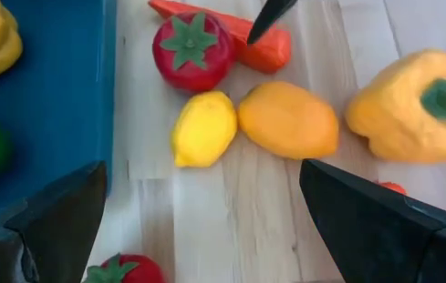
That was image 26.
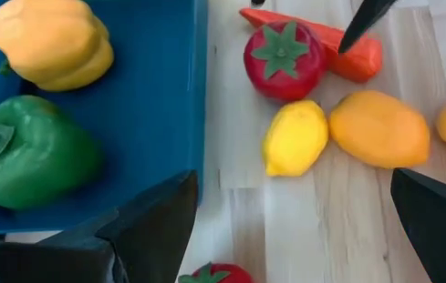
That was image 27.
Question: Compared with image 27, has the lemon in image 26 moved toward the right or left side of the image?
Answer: Left

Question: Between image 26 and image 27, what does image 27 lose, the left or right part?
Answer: Right

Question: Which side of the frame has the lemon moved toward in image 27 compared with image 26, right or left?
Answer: Right

